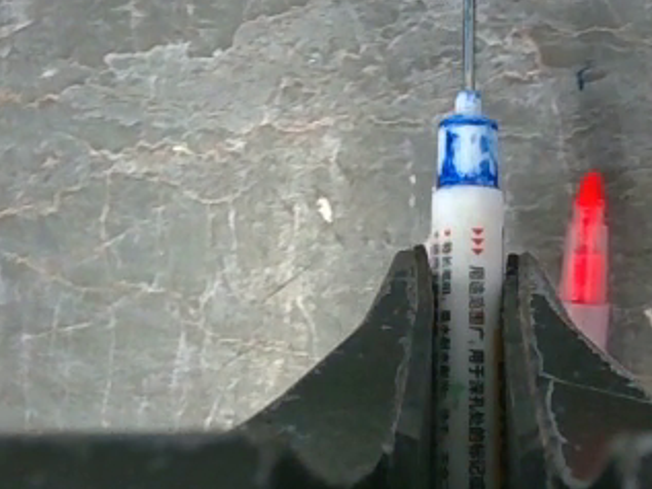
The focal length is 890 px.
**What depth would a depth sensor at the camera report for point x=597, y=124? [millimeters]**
175 mm

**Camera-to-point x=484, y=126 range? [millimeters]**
132 mm

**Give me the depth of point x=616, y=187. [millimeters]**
175 mm

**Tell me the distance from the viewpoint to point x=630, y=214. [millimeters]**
175 mm

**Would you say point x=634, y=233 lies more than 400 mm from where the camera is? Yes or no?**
No

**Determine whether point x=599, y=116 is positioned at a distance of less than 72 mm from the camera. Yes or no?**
No

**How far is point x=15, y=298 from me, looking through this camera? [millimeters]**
221 mm

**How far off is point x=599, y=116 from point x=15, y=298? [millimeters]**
139 mm

